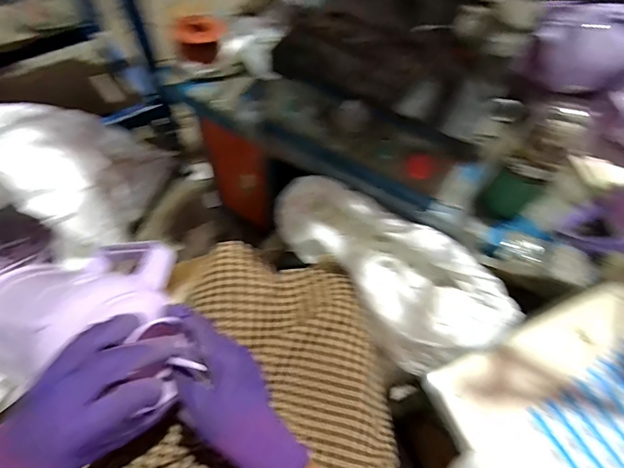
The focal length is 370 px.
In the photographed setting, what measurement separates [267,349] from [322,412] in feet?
0.34

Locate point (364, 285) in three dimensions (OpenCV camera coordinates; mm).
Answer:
(86, 84, 602)

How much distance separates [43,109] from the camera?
835 mm

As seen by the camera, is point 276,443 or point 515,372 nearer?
point 276,443

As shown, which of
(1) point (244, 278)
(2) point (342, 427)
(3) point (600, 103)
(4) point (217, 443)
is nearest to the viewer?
(4) point (217, 443)

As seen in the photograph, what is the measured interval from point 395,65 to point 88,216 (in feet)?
1.98

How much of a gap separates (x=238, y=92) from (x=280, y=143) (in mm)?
136

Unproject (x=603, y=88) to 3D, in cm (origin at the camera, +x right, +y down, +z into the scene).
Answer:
(50.5, -25.2, 64.2)

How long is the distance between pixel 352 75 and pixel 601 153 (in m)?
0.48

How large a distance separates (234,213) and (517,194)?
0.86 metres

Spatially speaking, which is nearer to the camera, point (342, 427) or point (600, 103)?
point (342, 427)

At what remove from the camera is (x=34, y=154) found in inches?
27.66

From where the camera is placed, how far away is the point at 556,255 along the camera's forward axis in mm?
605

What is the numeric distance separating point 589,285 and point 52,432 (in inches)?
27.27

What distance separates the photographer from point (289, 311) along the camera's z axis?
534 mm

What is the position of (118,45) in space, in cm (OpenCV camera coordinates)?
(-74.1, -71.9, 141.6)

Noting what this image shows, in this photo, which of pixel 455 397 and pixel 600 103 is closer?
pixel 455 397

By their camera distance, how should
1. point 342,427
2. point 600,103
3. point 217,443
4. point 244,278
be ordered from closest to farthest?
point 217,443 < point 342,427 < point 244,278 < point 600,103

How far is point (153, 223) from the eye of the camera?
125.3 cm

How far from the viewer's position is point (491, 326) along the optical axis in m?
0.56

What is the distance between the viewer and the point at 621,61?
2.096 ft

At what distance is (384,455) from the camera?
47.6 cm

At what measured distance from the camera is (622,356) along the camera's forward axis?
510mm
